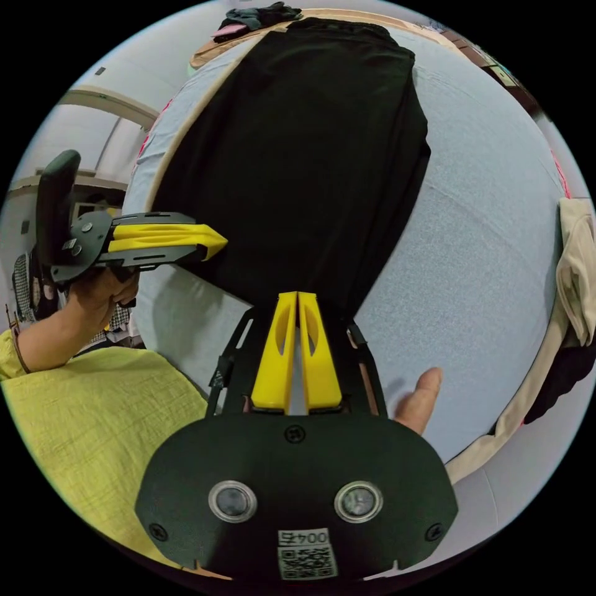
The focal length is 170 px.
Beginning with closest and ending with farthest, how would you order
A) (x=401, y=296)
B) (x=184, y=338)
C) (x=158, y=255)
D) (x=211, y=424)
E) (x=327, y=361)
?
(x=211, y=424) < (x=327, y=361) < (x=158, y=255) < (x=401, y=296) < (x=184, y=338)

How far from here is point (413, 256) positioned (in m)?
0.160

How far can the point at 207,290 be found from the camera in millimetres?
220

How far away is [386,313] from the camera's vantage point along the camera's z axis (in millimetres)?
179

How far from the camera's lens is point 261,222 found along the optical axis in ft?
0.569

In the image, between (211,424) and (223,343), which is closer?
(211,424)

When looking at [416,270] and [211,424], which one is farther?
[416,270]

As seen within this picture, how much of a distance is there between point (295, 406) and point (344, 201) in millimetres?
269

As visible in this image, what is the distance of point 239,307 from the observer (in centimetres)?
21.4

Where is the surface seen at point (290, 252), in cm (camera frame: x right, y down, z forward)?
(-1.0, -5.1, 17.4)

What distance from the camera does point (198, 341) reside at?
0.798 feet

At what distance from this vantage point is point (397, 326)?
0.589 ft

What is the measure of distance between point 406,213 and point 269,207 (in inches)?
5.72

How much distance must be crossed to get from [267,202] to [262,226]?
0.028m

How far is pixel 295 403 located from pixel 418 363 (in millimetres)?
178

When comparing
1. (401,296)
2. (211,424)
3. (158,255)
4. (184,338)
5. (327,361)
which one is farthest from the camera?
(184,338)

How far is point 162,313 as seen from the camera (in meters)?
0.251

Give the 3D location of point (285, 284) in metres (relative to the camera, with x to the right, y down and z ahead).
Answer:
(-0.016, -0.019, 0.181)

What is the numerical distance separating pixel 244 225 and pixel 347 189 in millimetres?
116

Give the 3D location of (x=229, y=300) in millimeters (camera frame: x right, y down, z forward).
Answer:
(-93, -3, 216)

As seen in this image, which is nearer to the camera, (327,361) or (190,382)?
(327,361)

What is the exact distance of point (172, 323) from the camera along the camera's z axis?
0.250 m
